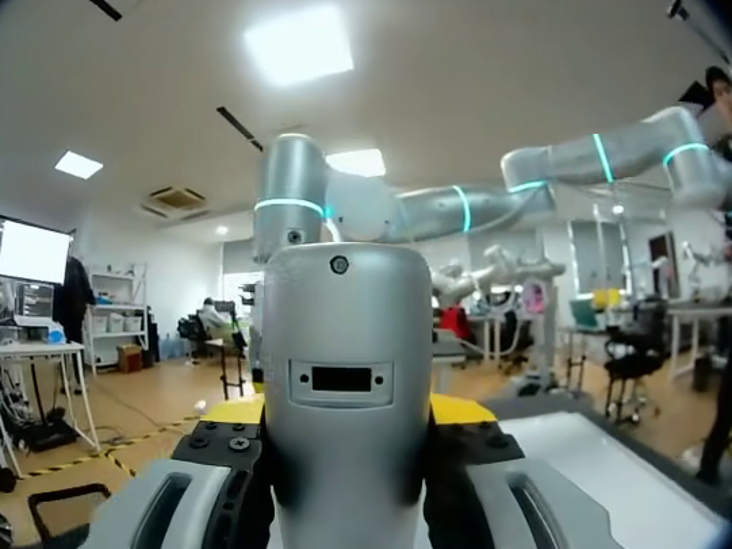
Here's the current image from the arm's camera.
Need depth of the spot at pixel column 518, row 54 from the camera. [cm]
Close to 140.6 cm.
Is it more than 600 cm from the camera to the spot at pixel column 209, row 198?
no
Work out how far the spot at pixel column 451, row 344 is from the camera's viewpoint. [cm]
I'd estimate 161.6 cm.
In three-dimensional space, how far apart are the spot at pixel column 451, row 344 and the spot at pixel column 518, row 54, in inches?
Roughly 83.5 in.
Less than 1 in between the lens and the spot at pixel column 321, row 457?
no
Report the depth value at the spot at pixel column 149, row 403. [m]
About 2.046 m.
